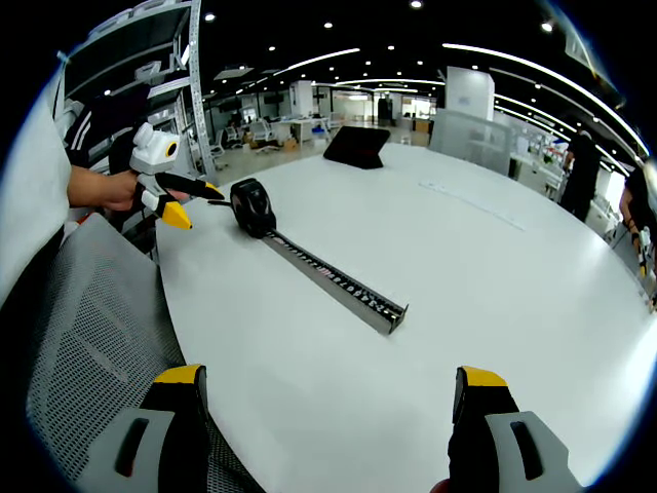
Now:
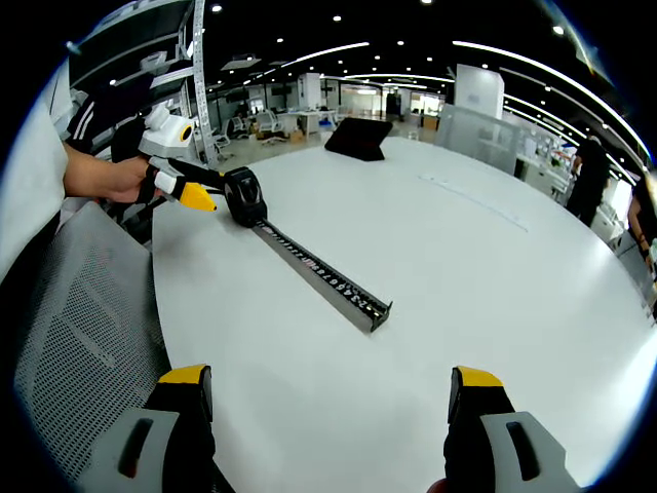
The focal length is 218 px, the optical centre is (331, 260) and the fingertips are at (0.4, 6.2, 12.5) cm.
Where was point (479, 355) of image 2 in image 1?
[486, 355]
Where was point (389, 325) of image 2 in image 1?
[406, 326]
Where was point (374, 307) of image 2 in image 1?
[391, 311]
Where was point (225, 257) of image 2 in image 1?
[235, 266]
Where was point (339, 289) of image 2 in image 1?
[356, 295]
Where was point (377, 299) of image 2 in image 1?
[393, 303]
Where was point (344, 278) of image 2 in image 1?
[360, 285]
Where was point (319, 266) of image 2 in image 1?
[335, 274]
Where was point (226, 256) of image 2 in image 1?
[236, 265]
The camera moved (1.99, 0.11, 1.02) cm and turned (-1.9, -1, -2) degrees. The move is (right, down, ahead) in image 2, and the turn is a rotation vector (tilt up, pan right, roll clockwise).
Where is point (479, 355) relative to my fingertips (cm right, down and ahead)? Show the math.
In image 1: (486, 355)
Lens distortion: too large to triangulate
Estimated depth ≈ 15.4 cm
Right of the camera ≈ 13.8 cm
Down from the camera ≈ 8.9 cm
From the fingertips = (right, down, depth) - fingertips = (13.8, 8.9, 15.4) - (0.4, 6.2, 12.5) = (13.4, 2.7, 2.9) cm
Between the fingers? no
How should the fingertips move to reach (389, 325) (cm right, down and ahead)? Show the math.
In image 1: (406, 326)
Lens distortion: too large to triangulate
Estimated depth ≈ 18.8 cm
Right of the camera ≈ 5.3 cm
Down from the camera ≈ 5.9 cm
From the fingertips = (right, down, depth) - fingertips = (5.3, 5.9, 18.8) - (0.4, 6.2, 12.5) = (4.9, -0.3, 6.3) cm
Between the fingers? no
